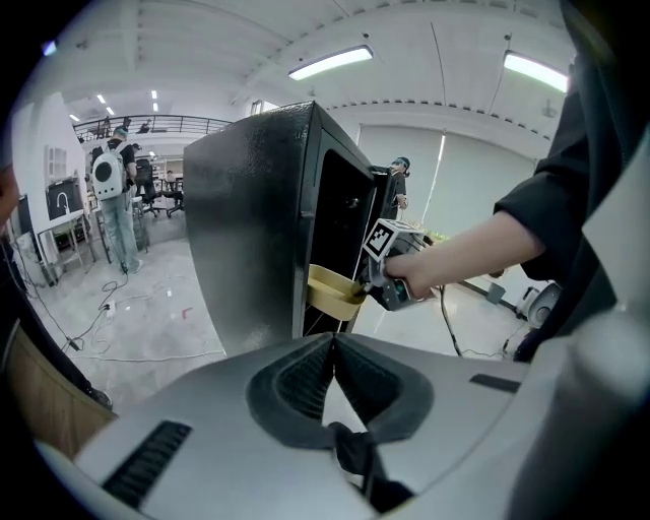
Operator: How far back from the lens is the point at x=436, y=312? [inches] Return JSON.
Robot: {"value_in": 59.4}
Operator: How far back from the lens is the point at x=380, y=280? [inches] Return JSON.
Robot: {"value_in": 10.2}
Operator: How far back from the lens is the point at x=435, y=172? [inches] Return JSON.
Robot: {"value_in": 88.1}
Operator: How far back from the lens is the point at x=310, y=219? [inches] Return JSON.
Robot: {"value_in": 6.4}
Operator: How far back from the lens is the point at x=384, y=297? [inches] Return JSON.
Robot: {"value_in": 10.4}
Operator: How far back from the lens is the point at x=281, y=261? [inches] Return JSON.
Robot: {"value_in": 6.9}
